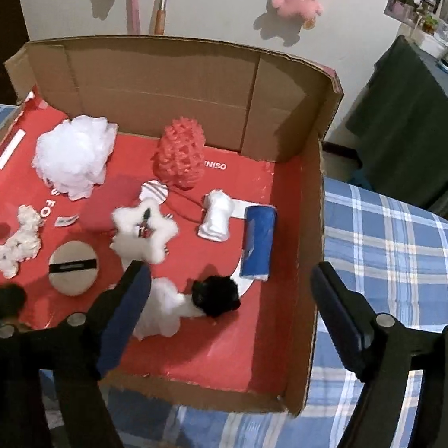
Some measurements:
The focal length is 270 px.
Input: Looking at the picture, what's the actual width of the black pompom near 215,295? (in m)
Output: Roughly 0.037 metres.
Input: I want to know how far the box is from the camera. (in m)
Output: Roughly 0.255 metres.
